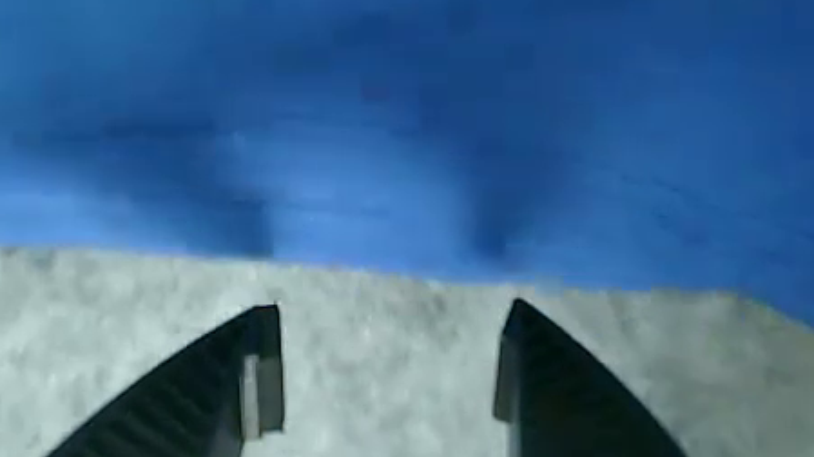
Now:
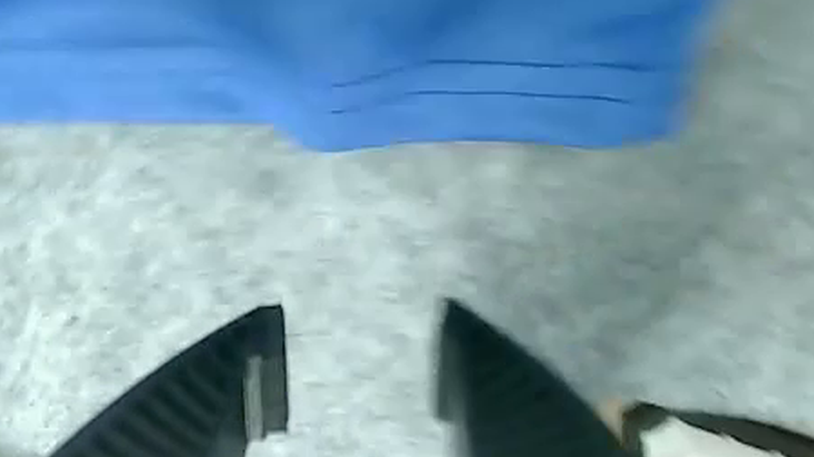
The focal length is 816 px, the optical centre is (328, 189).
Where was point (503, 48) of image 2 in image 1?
[766, 173]
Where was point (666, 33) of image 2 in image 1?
out of view
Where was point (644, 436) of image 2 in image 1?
out of view
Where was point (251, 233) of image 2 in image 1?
[399, 367]
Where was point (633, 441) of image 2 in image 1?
out of view
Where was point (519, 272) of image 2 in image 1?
[706, 419]
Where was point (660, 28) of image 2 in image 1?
out of view
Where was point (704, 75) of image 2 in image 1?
out of view
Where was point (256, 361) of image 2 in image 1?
on the gripper
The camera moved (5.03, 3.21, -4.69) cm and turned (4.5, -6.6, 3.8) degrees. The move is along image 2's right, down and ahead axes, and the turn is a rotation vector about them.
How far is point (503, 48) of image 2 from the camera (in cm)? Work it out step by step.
In image 1: (766, 173)
Lens distortion: small
With the camera's turn undone = (766, 173) rotated by (-4.5, 6.6, -3.8) degrees = (896, 204)
Shift in x = 896 − 503 = 393 px
Pixels from centre = 896 − 328 = 568 px
Depth = (focal length × move right − pixels from centre × move ahead) / shift = (816 × 5.03 − 568 × (-4.69)) / 393 = (4104.48 − (-2663.92)) / 393 = 6768.4 / 393 = 17.2 cm
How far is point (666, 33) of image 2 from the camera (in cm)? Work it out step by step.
In image 1: out of view, so can't triangulate
Depth by eye ≈ 17.2 cm
